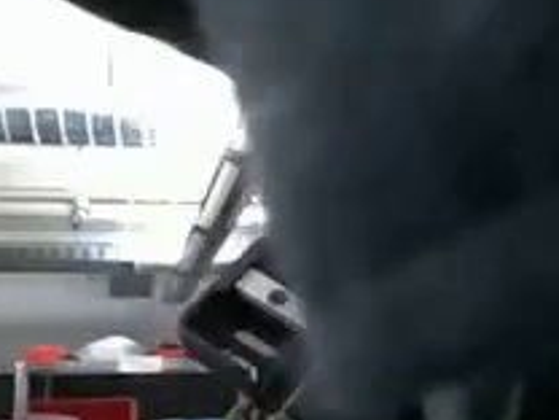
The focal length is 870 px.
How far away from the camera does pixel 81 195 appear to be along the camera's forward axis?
4.13 metres

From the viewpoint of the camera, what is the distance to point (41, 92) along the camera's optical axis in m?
3.77

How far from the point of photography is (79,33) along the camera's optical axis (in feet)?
11.79

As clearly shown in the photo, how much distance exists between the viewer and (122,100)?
3854 millimetres

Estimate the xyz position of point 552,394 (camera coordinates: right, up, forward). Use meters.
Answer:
(0.024, -0.016, 0.075)

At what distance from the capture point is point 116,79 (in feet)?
12.55

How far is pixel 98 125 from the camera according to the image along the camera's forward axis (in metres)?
3.86

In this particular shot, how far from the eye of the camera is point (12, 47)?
3643 millimetres

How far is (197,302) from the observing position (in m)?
0.28

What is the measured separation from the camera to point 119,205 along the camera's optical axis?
416.6 centimetres
